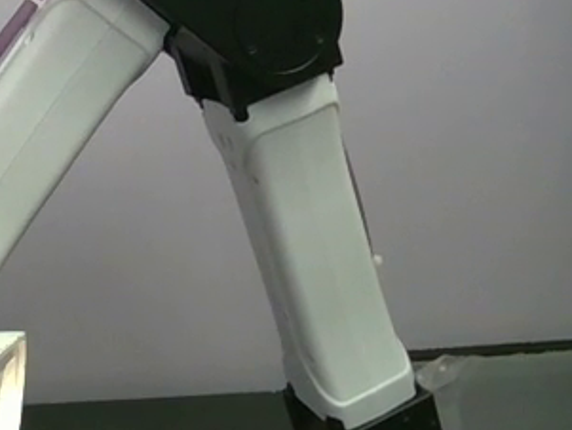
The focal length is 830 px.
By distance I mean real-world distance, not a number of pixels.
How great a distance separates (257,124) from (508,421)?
44.5cm

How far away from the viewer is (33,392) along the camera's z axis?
0.858 metres

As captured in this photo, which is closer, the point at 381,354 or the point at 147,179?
the point at 381,354

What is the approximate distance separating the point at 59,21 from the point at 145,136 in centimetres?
43.9

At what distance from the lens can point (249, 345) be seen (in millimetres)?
856

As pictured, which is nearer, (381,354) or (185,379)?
(381,354)

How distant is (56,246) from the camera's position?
815 millimetres

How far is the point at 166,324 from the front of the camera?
84.5 centimetres

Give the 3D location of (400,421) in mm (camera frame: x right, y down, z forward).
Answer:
(58, 111, 483)

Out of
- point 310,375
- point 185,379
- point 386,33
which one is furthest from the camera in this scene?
point 185,379

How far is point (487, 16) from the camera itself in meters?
0.775

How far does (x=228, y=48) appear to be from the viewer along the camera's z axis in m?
0.371

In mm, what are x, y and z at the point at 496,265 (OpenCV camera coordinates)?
(190, 45, 844)

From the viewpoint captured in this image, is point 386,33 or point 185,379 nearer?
point 386,33

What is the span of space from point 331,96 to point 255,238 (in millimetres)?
92

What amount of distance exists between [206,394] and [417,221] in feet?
0.852

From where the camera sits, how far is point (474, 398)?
78.2 centimetres

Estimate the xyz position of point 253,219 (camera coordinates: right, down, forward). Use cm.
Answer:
(-1.8, 0.2, 44.2)

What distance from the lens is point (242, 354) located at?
0.859 metres

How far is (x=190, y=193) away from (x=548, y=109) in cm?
32.9

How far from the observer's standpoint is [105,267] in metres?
0.824

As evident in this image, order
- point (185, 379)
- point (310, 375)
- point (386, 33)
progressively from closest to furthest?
point (310, 375) → point (386, 33) → point (185, 379)

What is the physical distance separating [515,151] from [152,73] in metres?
0.338
